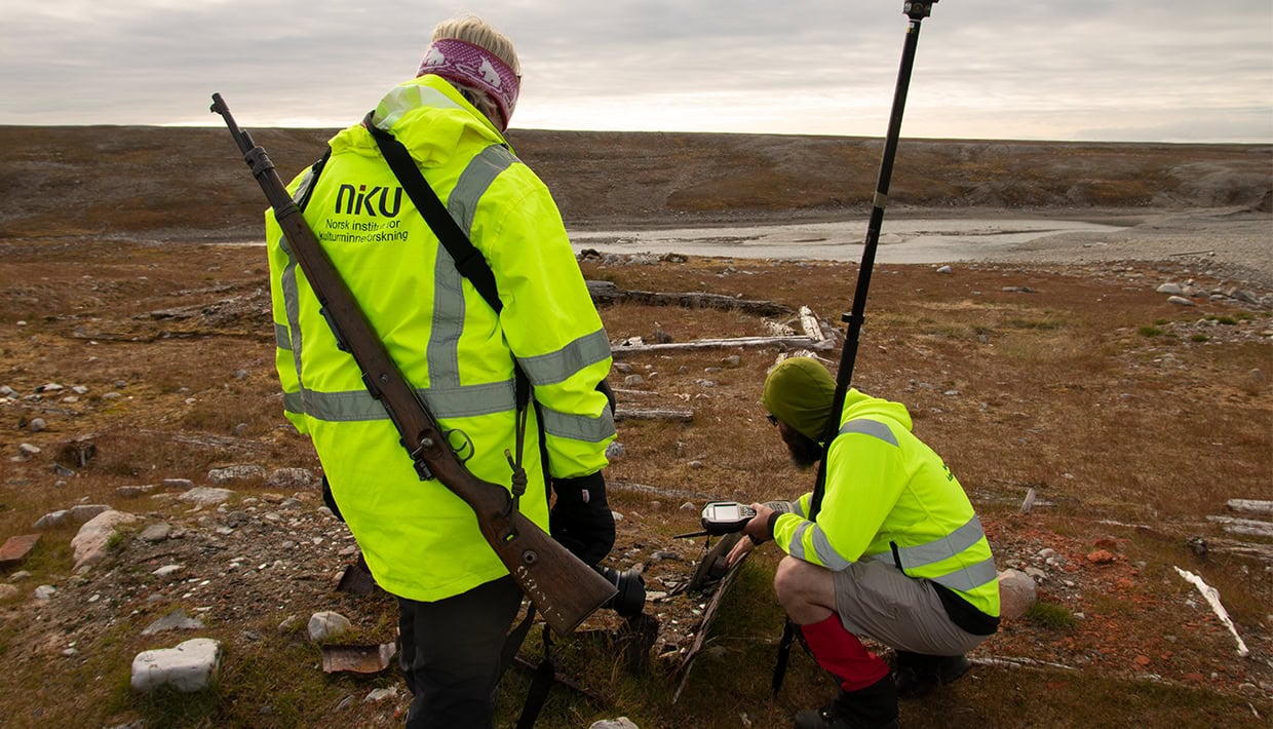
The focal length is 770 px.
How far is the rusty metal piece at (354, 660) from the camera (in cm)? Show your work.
Endpoints: (321, 656), (395, 653)
True size ≈ 36.6 cm
Size in pixels = √((395 − 321)² + (656 − 653)²) = 74 px
Depth = focal length × true size / size in pixels = 770 × 36.6 / 74 = 380.8 cm
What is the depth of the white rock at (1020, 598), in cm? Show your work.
Endpoints: (1016, 569), (1016, 619)
True size ≈ 28.9 cm
Size in pixels = 619 − 569 = 50 px
Depth = focal length × true size / size in pixels = 770 × 28.9 / 50 = 445.1 cm
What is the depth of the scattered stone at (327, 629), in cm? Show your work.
Endpoints: (307, 626), (352, 626)
True size ≈ 23.1 cm
Size in pixels = 352 − 307 = 45 px
Depth = focal length × true size / size in pixels = 770 × 23.1 / 45 = 395.3 cm
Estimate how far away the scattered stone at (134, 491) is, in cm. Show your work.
Endpoints: (115, 490), (156, 489)
True size ≈ 33.1 cm
Size in pixels = √((156 − 115)² + (490 − 489)²) = 41 px
Depth = focal length × true size / size in pixels = 770 × 33.1 / 41 = 621.6 cm
